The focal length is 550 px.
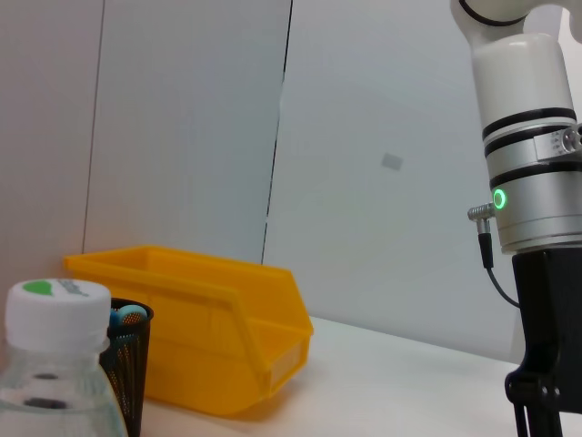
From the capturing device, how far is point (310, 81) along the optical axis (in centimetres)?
89.5

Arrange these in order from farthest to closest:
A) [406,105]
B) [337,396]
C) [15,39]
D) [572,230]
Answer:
1. [406,105]
2. [337,396]
3. [15,39]
4. [572,230]

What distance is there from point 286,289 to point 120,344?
9.12 inches

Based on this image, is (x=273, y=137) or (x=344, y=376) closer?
(x=344, y=376)

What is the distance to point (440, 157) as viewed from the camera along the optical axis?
32.53 inches

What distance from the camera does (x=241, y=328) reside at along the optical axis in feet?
1.55

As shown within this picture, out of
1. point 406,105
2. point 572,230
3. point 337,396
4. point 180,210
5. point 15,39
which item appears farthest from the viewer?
point 406,105

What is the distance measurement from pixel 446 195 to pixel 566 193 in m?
0.47

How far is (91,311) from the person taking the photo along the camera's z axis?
0.584 feet

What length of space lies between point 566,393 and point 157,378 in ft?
1.11

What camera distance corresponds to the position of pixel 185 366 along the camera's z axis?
502mm

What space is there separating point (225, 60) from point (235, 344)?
1.409 feet

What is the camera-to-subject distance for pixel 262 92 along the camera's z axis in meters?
0.86

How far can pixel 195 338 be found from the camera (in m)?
0.49

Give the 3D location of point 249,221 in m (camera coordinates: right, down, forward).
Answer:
(-0.057, 0.001, 0.894)

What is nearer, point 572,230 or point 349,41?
point 572,230

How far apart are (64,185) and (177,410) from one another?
23.8cm

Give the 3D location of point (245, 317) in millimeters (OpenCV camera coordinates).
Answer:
(-33, 82, 471)

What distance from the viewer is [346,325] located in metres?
0.88

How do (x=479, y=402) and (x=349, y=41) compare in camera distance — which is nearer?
(x=479, y=402)

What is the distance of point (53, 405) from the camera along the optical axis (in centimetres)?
17.5

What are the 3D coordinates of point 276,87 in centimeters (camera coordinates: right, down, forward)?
(-1.3, -21.6, 90.1)

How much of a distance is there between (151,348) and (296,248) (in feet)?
1.44
